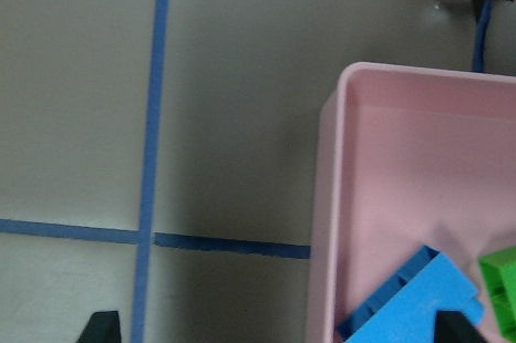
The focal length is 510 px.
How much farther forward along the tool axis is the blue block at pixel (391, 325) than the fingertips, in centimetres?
18.1 cm
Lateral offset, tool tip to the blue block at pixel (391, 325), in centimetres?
Right by 8.9 cm
